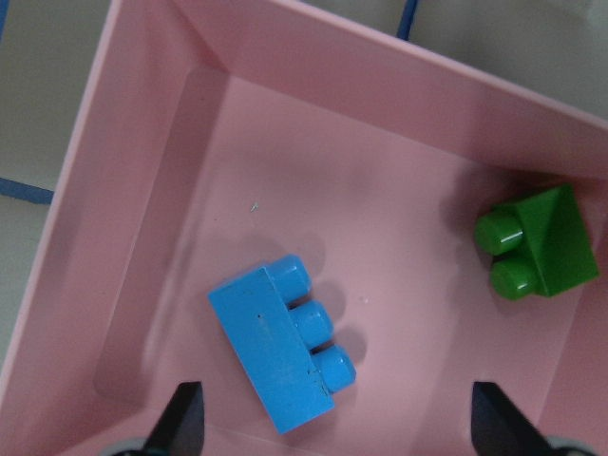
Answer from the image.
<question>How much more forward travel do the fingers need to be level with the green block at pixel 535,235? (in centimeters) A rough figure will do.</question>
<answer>Estimated 12 cm.</answer>
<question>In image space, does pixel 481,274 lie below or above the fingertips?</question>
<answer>Pixel 481,274 appears above the fingertips in the photo.</answer>
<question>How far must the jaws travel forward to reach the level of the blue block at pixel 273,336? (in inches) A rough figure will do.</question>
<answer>Something like 4 in.</answer>
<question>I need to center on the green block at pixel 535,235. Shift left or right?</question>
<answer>Confirmed: right.</answer>
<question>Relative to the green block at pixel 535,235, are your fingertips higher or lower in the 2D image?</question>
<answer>In the 2D image, the fingertips appear lower than the green block at pixel 535,235.</answer>
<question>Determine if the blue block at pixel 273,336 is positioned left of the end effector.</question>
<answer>yes</answer>
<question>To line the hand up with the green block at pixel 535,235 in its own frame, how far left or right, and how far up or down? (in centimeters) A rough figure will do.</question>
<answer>Go 13 cm right and 4 cm up.</answer>
